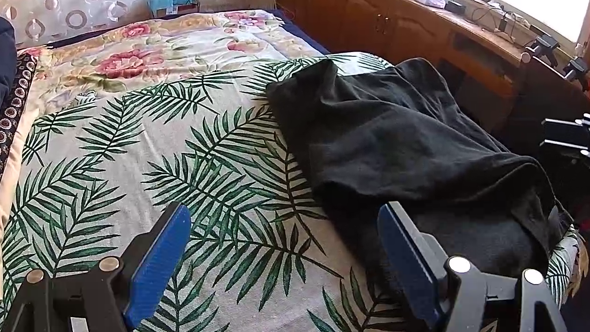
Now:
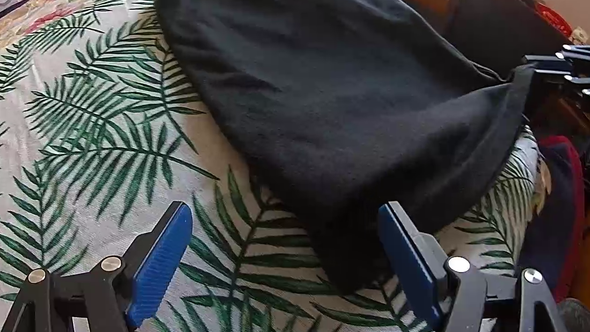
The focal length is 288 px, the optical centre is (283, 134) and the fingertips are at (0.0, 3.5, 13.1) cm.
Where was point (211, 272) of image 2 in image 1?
out of view
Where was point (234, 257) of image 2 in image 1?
out of view
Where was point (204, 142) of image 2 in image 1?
[331, 246]
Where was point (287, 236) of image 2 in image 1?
[391, 323]
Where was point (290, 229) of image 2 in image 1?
[394, 317]
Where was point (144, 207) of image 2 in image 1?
[282, 296]
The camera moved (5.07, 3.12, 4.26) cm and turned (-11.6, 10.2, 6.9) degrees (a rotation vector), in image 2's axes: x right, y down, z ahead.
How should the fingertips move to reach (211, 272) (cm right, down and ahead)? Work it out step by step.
In image 1: out of view, so can't triangulate
Depth ≈ 11.8 cm
Right of the camera ≈ -3.3 cm
Down from the camera ≈ 6.3 cm
Offset = (right, down, depth) - fingertips = (-3.3, 6.3, 11.8) - (0.0, 3.5, 13.1) = (-3.3, 2.8, -1.3) cm
If I closed now, would that point be between the fingertips? no
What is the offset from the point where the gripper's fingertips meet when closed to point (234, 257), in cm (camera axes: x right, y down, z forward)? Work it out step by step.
In image 1: out of view, so can't triangulate
Depth ≈ 12.4 cm
Right of the camera ≈ -2.3 cm
Down from the camera ≈ 5.7 cm
Offset = (right, down, depth) - fingertips = (-2.3, 5.7, 12.4) - (0.0, 3.5, 13.1) = (-2.3, 2.2, -0.7) cm
If I closed now, would that point be between the fingertips? no
